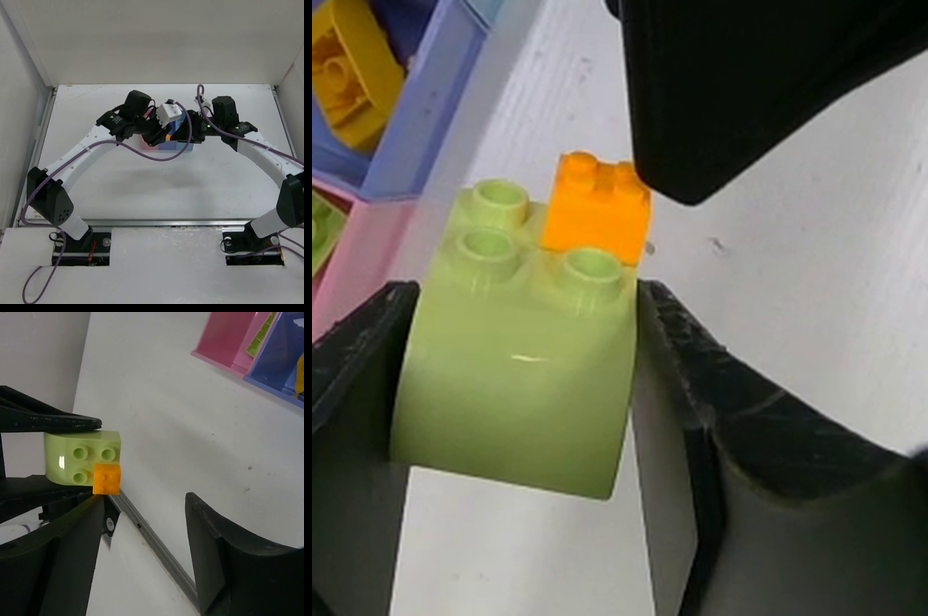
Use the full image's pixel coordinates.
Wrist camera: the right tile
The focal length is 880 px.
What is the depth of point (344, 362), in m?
0.105
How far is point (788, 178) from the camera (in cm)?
34.6
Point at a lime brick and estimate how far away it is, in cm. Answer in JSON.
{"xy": [514, 382], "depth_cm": 11.7}
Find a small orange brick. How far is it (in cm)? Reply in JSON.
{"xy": [598, 204], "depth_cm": 13.8}
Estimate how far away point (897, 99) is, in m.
0.342
